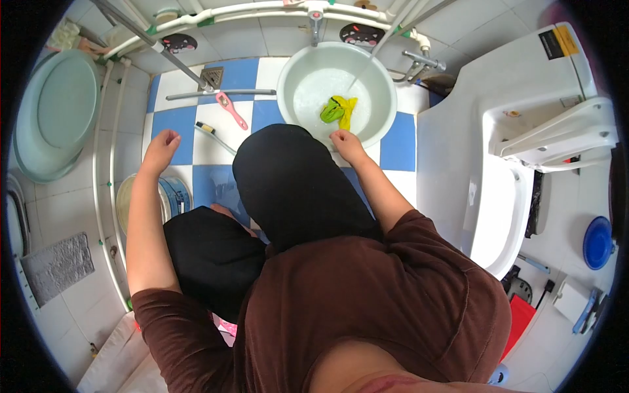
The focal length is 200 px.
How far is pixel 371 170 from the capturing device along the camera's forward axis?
0.442 metres

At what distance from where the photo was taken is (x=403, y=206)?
0.406 m

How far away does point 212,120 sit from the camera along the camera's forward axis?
2.209 feet

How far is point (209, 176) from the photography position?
2.344ft

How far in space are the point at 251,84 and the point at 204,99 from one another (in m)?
0.200

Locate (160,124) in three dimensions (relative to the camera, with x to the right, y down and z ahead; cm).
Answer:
(-66.6, -30.1, 64.1)

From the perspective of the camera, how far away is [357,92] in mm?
694

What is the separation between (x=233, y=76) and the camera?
0.659 metres

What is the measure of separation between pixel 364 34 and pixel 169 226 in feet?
2.433

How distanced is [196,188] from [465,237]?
3.131 feet

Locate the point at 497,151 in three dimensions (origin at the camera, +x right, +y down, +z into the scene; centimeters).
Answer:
(44.2, -10.5, 33.4)

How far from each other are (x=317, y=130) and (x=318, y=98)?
0.127m

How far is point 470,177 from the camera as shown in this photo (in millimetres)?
445

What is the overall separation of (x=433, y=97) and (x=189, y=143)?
106.0cm

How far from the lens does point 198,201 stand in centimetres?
70.9

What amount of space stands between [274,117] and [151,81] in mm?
663

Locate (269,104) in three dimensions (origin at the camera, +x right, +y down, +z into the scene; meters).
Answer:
(-0.173, -0.332, 0.686)

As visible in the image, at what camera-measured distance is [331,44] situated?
552 mm
